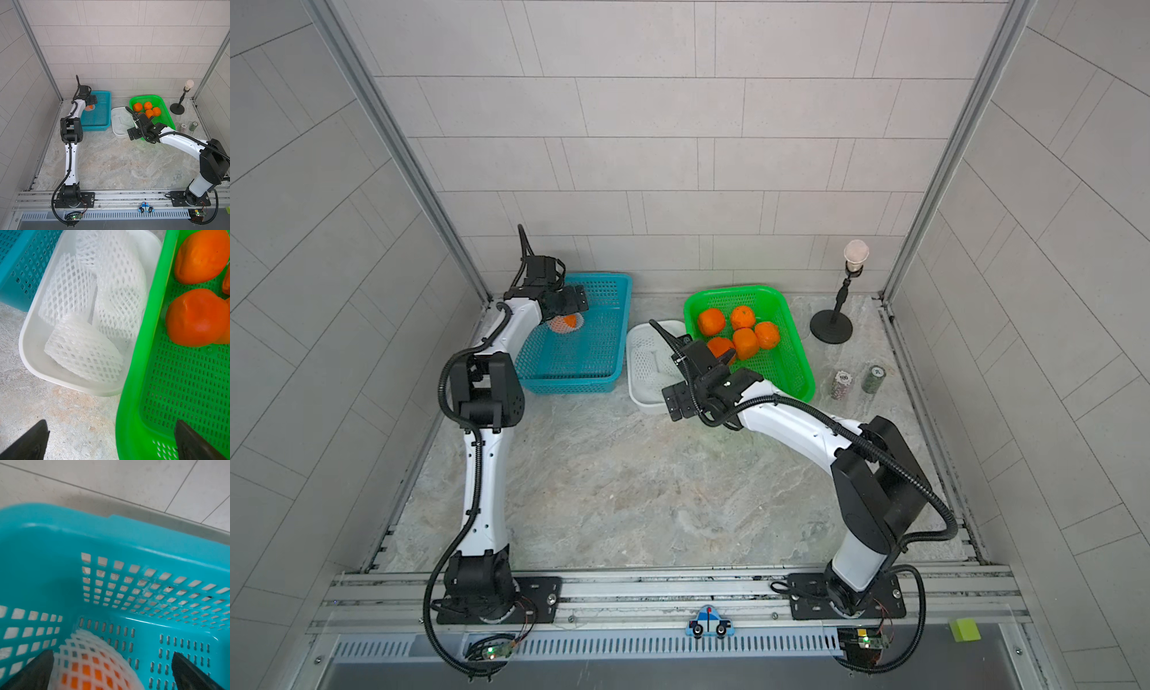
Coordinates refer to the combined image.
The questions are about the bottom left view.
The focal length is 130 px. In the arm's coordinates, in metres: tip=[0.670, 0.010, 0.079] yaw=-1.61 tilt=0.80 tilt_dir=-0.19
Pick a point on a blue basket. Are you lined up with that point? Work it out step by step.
Blue basket: at (35, 540)
Where the gripper would land if it went straight down: (107, 643)
Error right in the image ≈ -0.048 m
Error up in the image ≈ 0.058 m
Image right, in the arm's axes = (cos(yaw), sin(yaw)) = (cos(-1.61), sin(-1.61)) = (-0.039, -0.999)
Image up, in the arm's axes = (-sin(yaw), cos(yaw)) = (0.999, -0.039)
Move = error right * image right + error up * image up = -0.048 * (-0.039, -0.999) + 0.058 * (0.999, -0.039) = (0.060, 0.046) m
Target = tip + move = (0.670, 0.010) + (0.060, 0.046) = (0.730, 0.056) m
Length of the move = sqrt(0.060^2 + 0.046^2) = 0.076 m
Lined up (within 0.02 m)? 0.076 >= 0.02, so no
